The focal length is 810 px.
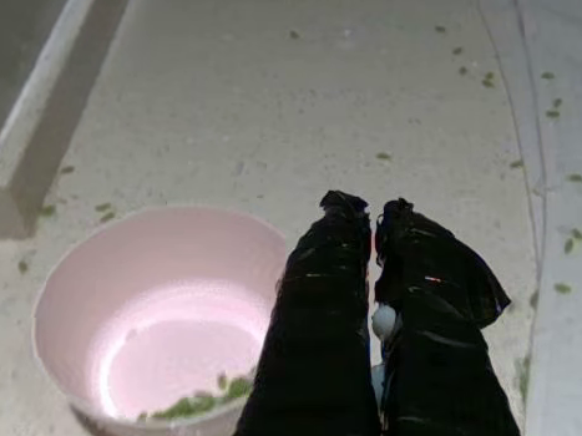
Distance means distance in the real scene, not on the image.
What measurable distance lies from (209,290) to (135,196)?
9.2 centimetres

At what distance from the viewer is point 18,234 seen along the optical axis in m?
0.438

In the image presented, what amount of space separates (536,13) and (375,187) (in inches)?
8.31

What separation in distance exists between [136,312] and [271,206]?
0.102 metres

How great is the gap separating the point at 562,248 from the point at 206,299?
18.6 cm

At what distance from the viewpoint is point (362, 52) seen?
1.855 ft

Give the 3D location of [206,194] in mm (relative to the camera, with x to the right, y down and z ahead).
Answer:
(-47, -12, 466)

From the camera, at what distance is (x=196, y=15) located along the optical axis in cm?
60.7

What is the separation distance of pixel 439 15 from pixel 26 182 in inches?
12.46

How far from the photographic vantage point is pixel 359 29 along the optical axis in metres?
0.586

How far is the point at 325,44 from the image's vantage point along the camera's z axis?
57.5 cm

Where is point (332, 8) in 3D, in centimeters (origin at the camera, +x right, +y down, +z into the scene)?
(3.1, -15.0, 61.0)

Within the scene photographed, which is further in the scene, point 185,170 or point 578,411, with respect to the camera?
point 185,170

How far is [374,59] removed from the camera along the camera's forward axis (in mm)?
560

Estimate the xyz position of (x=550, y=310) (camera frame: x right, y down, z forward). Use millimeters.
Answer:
(127, 46, 395)

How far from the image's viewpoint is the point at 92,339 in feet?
1.249

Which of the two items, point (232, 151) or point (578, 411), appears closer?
point (578, 411)

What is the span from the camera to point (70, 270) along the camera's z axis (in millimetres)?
372

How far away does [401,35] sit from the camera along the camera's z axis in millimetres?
579

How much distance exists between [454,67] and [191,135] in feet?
0.590

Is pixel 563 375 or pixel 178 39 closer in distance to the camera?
pixel 563 375
